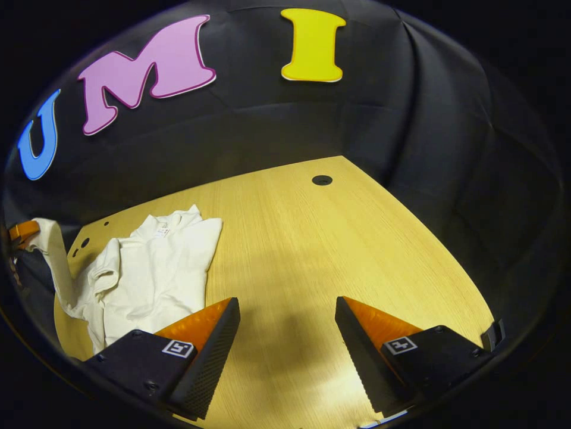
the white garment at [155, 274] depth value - 0.281m
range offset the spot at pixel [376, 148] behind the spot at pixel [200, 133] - 0.155m
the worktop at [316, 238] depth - 0.344m
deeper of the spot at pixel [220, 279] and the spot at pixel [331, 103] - The spot at pixel [331, 103]
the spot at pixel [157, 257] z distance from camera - 0.321m
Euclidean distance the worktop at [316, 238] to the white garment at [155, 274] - 0.315m
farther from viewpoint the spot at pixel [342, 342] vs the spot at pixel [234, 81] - The spot at pixel [234, 81]
